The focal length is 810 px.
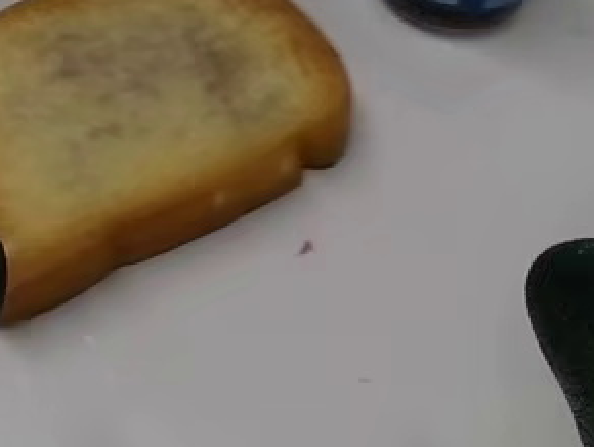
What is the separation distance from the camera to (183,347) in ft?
0.709

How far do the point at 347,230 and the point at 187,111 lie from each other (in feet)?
0.196

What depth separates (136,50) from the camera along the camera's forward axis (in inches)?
10.08

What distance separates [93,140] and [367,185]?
8.6cm

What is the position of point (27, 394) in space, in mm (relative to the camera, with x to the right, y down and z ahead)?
(-69, 44, 202)

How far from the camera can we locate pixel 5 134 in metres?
0.229

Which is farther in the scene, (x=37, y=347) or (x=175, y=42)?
(x=175, y=42)

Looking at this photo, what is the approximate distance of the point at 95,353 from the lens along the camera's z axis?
21.1 cm

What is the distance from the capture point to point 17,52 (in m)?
0.251

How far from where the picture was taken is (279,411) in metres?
0.209

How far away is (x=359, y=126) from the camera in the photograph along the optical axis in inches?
10.81

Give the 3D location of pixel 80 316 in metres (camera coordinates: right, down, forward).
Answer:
(-0.060, 0.026, 0.218)

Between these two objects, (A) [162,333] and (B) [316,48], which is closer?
(A) [162,333]

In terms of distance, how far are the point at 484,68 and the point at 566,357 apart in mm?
212

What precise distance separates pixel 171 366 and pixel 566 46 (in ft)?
0.634

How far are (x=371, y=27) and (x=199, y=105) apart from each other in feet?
0.299

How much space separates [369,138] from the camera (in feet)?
0.891

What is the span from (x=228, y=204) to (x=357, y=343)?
0.053 metres

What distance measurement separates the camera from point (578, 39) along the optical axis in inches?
12.33

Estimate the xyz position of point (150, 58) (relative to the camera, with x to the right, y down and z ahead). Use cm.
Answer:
(-4.7, -5.3, 25.5)
